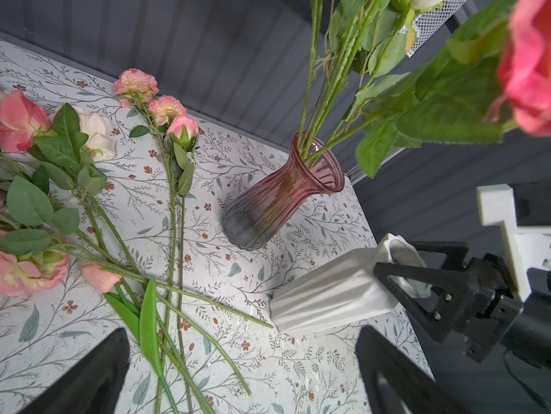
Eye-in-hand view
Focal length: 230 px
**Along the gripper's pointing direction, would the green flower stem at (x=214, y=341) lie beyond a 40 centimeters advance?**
no

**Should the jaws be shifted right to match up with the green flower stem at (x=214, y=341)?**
no

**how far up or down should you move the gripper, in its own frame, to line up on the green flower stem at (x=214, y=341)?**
23.0 centimeters down

